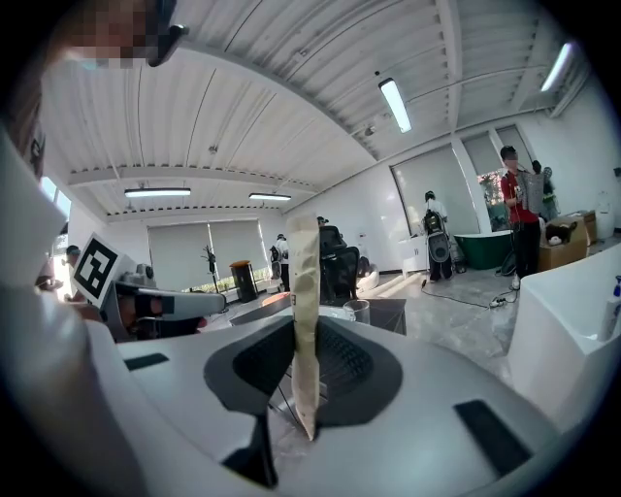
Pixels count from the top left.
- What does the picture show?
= A fisheye view of a gripper holding a flat beige packet in a bright white room with several people in the background.
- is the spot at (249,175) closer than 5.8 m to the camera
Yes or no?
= Yes.
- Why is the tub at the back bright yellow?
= The tub at the back is dark green, not yellow.
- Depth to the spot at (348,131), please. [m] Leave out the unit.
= 2.03
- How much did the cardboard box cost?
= Can't tell from the photo.
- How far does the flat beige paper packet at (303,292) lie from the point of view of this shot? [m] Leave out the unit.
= 0.09
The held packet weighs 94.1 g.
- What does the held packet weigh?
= 94.1 g
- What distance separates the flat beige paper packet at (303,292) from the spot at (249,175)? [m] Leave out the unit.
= 3.37
